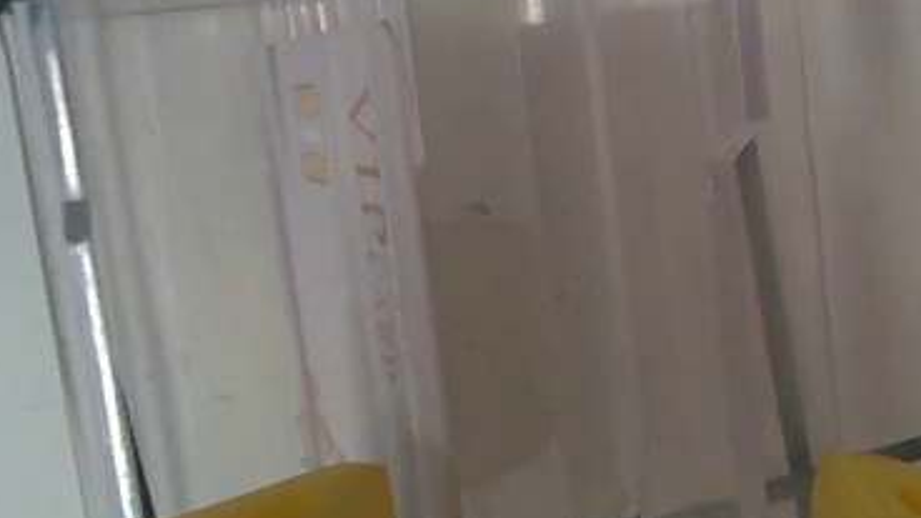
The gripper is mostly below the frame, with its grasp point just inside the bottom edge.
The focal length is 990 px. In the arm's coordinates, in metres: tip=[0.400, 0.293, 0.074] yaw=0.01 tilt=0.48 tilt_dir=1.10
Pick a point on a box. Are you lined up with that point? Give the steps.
Box: at (589, 208)
Where the gripper would land: (510, 363)
Offset right in the image: about 0.012 m
Offset up in the image: about 0.023 m
Image right, in the arm's axes = (cos(yaw), sin(yaw)) = (cos(0.01), sin(0.01)) = (1.000, 0.010)
Image up, in the arm's axes = (-sin(yaw), cos(yaw)) = (-0.010, 1.000)
Move = offset right * image right + offset up * image up = 0.012 * (1.000, 0.010) + 0.023 * (-0.010, 1.000) = (0.012, 0.023) m
Target = tip + move = (0.400, 0.293) + (0.012, 0.023) = (0.412, 0.316) m
Distance to move = sqrt(0.012^2 + 0.023^2) = 0.026 m
Lined up (within 0.02 m)? 0.026 >= 0.02, so no
